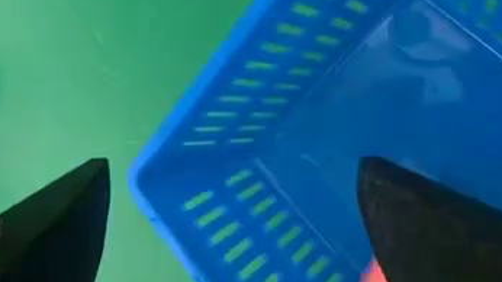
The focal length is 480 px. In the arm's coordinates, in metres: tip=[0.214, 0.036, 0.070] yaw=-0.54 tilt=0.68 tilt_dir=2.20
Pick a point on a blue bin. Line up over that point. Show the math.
Blue bin: at (402, 57)
Where the gripper would land: (343, 129)
Offset right in the image ≈ 0.018 m
Offset up in the image ≈ 0.026 m
Image right, in the arm's axes = (cos(yaw), sin(yaw)) = (cos(-0.54), sin(-0.54)) = (0.858, -0.514)
Image up, in the arm's axes = (-sin(yaw), cos(yaw)) = (0.514, 0.858)
Move = offset right × image right + offset up × image up = 0.018 × (0.858, -0.514) + 0.026 × (0.514, 0.858) = (0.029, 0.013) m
Goal = tip + move = (0.214, 0.036) + (0.029, 0.013) = (0.243, 0.049) m
Distance to move = √(0.029² + 0.013²) = 0.032 m
Lined up already (within 0.02 m)? 0.032 ≥ 0.02, so no
